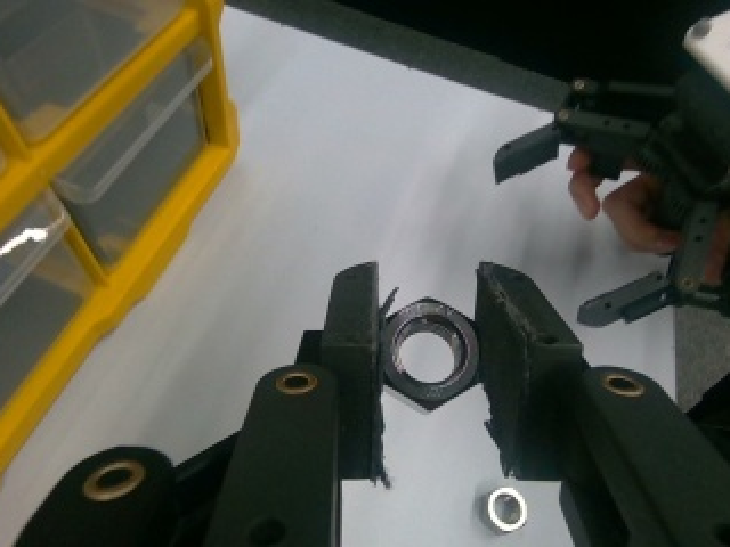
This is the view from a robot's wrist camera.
1. Quick one: depth of point (49, 340)?
A) 25.0 centimetres
B) 41.4 centimetres
A
2. Quick one: depth of point (53, 167)?
A) 43.8 centimetres
B) 20.3 centimetres
B
3. Quick one: depth of point (493, 80)?
A) 490.9 centimetres
B) 143.2 centimetres
C) 265.1 centimetres
B
4. Quick one: depth of point (573, 497)?
A) 7.0 centimetres
B) 3.3 centimetres
A
5. Quick one: depth of point (286, 71)?
A) 23.7 centimetres
B) 42.1 centimetres
B
6. Quick one: depth of point (614, 292)?
A) 5.7 centimetres
B) 9.0 centimetres
C) 22.5 centimetres
D) 14.3 centimetres
C
